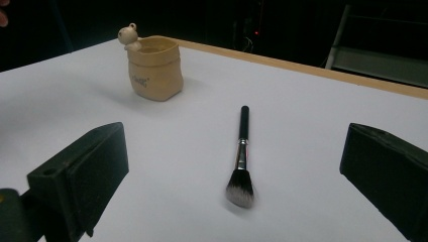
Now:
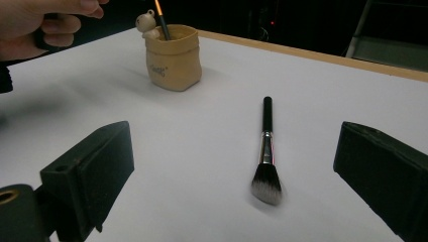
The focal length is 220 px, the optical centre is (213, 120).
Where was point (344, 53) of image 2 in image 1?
[324, 64]
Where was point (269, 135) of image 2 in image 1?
[244, 143]
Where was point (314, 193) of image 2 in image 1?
[284, 195]
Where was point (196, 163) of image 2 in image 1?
[175, 170]
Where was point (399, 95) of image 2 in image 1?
[365, 104]
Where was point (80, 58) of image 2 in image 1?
[63, 68]
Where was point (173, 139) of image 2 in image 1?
[153, 148]
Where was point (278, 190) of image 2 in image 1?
[250, 194]
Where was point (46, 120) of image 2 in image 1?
[26, 130]
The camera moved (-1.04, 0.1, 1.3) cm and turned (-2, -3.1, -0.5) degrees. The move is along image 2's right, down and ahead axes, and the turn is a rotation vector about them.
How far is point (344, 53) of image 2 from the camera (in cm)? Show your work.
Same point in image 1: (324, 64)
Lens distortion: small
Corrected for the turn = (324, 64) rotated by (2, 3.1, 0.5) degrees = (341, 55)
Parallax in x = 341 − 344 = -3 px, too small to triangulate
Estimated depth ≈ 150.4 cm
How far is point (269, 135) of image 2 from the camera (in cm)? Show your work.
Same point in image 1: (244, 143)
Lens distortion: small
Corrected for the turn = (244, 143) rotated by (2, 3.1, 0.5) degrees = (256, 136)
Parallax in x = 256 − 269 = -13 px
Pixels from centre = 256 − 213 = 43 px
Depth = (focal length × move right − pixels from centre × move ahead) / parallax = (220 × (-1.04) − 43 × 1.3) / (-13) = (-228.8 − 55.9) / (-13) = -284.7 / (-13) = 21.9 cm
